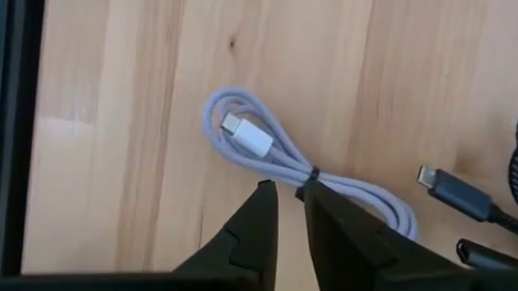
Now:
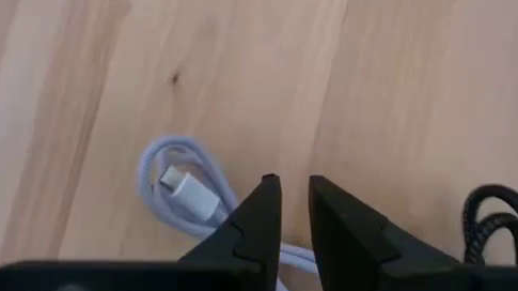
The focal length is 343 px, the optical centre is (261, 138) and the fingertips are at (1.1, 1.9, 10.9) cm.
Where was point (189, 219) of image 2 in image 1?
[249, 157]
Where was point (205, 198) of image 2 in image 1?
[260, 138]
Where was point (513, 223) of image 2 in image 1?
out of view
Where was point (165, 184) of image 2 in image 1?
[226, 129]
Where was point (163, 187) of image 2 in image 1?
[225, 131]
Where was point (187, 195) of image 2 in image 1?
[244, 137]
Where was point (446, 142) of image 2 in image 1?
[499, 65]
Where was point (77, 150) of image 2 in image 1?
[164, 112]
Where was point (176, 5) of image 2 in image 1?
out of view
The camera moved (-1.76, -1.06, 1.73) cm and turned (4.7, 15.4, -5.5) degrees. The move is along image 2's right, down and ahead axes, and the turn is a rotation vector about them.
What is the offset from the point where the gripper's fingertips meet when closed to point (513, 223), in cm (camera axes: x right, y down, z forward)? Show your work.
Same point in image 1: out of view, so can't triangulate
Estimated depth ≈ 11.2 cm
Right of the camera = (x - centre x) × depth / focal length = (513 - 261) × 11.2 / 343 = 8.2 cm
Down from the camera = (y - centre y) × depth / focal length = (223 - 138) × 11.2 / 343 = 2.8 cm
Offset = (right, down, depth) - fingertips = (8.2, 2.8, 11.2) - (1.1, 1.9, 10.9) = (7.1, 0.9, 0.3) cm
Is that point where the fingertips would close? no
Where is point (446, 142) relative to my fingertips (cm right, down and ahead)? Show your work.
Same point in image 1: (499, 65)
Lens distortion: small
Corrected for the turn = (499, 65) rotated by (-4.7, -15.4, 5.5) degrees = (383, 117)
Shift in x = 383 - 446 = -63 px
Pixels from centre = 383 - 261 = 122 px
Depth = (focal length × move right - pixels from centre × move ahead) / shift = (343 × (-1.76) - 122 × 1.73) / (-63) = (-603.68 - 211.06) / (-63) = -814.74 / (-63) = 12.9 cm
Right of the camera = (x - centre x) × depth / focal length = (446 - 261) × 12.9 / 343 = 7.0 cm
Down from the camera = (y - centre y) × depth / focal length = (142 - 138) × 12.9 / 343 = 0.2 cm
Offset = (right, down, depth) - fingertips = (7.0, 0.2, 12.9) - (1.1, 1.9, 10.9) = (5.9, -1.7, 2.0) cm
Is that point where the fingertips would close? no
